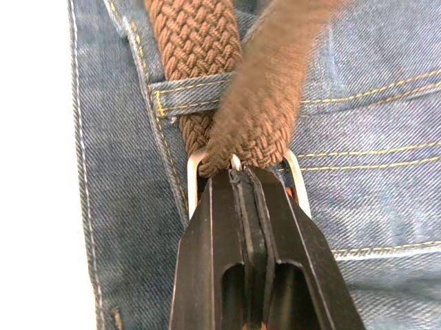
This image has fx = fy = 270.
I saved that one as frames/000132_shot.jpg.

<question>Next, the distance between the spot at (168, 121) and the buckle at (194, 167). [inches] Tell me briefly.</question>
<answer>Just about 0.9 inches.</answer>
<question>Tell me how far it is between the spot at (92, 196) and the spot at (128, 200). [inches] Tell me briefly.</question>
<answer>0.5 inches</answer>
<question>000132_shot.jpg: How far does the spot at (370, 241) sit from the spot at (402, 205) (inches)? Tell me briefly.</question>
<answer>About 0.8 inches apart.</answer>
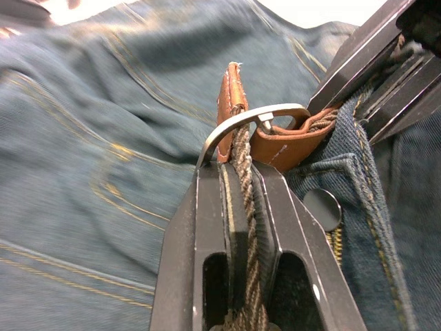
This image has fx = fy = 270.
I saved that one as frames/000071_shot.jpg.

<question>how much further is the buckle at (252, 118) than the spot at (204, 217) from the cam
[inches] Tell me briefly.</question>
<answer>Approximately 0.8 inches.</answer>
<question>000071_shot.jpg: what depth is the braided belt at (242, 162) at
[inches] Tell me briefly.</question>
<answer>Approximately 3.0 inches.</answer>
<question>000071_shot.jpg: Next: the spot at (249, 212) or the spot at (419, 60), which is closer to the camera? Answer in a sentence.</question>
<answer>The spot at (249, 212) is the nearer one.</answer>
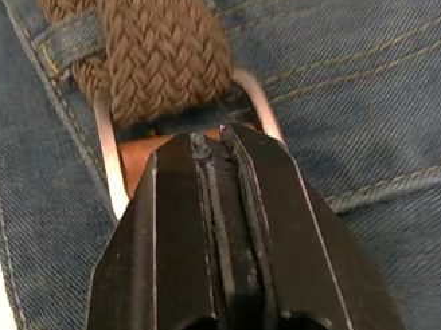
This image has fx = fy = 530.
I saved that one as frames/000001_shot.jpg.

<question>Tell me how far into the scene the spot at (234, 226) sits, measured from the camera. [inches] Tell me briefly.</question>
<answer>2.7 inches, roughly.</answer>
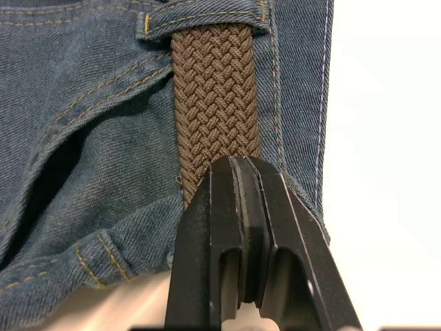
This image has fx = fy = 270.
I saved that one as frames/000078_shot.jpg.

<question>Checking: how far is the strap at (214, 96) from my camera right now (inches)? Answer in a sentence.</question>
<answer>The strap at (214, 96) sits about 3.8 inches away.</answer>
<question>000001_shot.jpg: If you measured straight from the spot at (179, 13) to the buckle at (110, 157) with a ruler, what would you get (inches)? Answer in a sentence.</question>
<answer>I'd say 1.2 inches.</answer>
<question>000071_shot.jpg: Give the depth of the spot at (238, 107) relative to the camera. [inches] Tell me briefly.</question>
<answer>3.4 inches from the camera.</answer>
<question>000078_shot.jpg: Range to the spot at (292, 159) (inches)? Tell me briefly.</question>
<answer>4.0 inches.</answer>
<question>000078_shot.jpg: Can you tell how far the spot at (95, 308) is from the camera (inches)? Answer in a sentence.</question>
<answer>It's 3.6 inches away.</answer>
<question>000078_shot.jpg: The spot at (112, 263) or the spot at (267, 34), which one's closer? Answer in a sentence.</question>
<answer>It's the spot at (112, 263).</answer>
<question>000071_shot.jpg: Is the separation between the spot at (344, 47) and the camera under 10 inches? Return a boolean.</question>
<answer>True</answer>
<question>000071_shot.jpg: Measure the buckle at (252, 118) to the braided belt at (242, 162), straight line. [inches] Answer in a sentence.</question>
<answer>They're about 0.6 inches apart.</answer>
